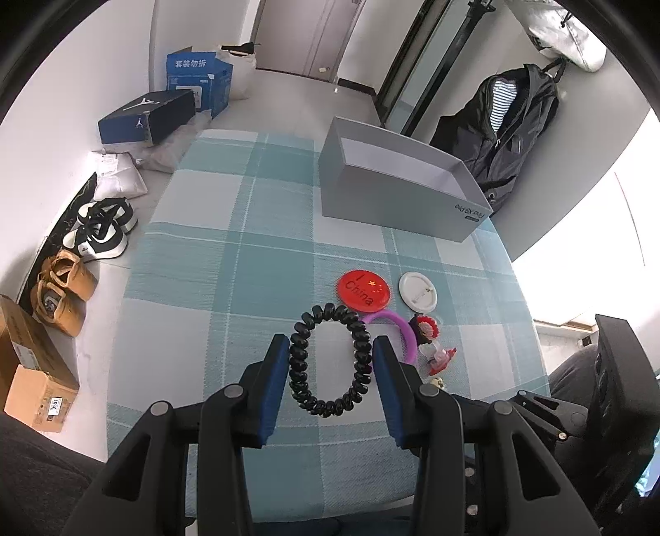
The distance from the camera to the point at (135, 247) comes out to 58.2 centimeters.
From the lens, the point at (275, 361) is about 9.5 centimeters away.
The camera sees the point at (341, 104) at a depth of 153.2 centimeters.
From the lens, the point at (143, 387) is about 12.0 centimeters away.
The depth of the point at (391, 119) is 124.6 centimeters.
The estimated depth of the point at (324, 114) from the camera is 134.6 centimeters.
